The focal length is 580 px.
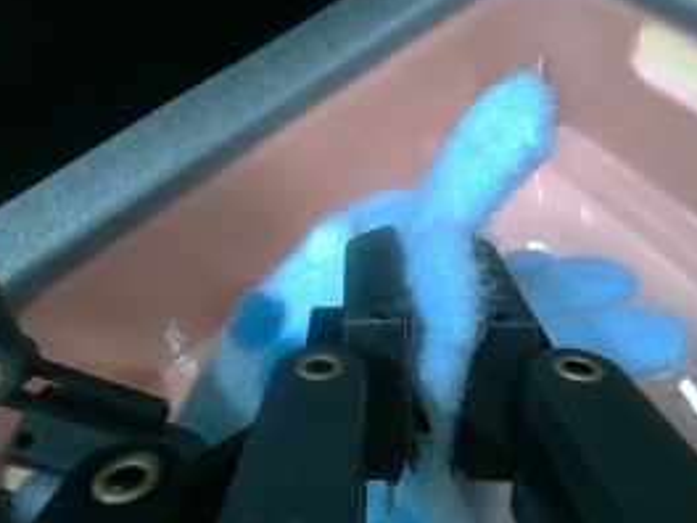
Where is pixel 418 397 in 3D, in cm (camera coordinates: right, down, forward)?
(1.0, 1.9, 8.2)

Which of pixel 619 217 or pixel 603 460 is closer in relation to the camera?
pixel 603 460

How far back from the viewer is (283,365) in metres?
0.072

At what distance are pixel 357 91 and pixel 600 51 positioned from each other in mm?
96

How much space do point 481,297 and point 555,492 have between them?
0.098 ft

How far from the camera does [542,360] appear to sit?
0.073 meters

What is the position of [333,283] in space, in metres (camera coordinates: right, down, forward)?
(-0.002, 0.004, 0.099)

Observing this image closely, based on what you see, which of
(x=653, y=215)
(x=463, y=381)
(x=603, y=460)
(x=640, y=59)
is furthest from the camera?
(x=653, y=215)

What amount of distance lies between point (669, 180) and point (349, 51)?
0.454 feet

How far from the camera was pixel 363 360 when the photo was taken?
78mm

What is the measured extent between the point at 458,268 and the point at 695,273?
0.568ft

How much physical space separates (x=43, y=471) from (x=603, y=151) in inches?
9.68

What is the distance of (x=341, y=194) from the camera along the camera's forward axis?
0.829 ft

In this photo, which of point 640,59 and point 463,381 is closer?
point 463,381

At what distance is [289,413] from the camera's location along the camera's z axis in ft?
0.210

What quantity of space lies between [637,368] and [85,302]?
207mm

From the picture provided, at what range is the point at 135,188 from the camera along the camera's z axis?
211 millimetres

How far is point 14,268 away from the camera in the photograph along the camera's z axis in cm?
20.8

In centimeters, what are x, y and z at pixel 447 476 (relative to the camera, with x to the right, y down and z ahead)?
(1.4, 3.0, 8.1)

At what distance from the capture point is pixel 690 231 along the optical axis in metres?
0.225

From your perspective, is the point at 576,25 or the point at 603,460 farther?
the point at 576,25

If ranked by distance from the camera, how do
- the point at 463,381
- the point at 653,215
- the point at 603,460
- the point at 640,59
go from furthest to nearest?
the point at 653,215, the point at 640,59, the point at 463,381, the point at 603,460

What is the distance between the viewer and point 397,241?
9.9cm
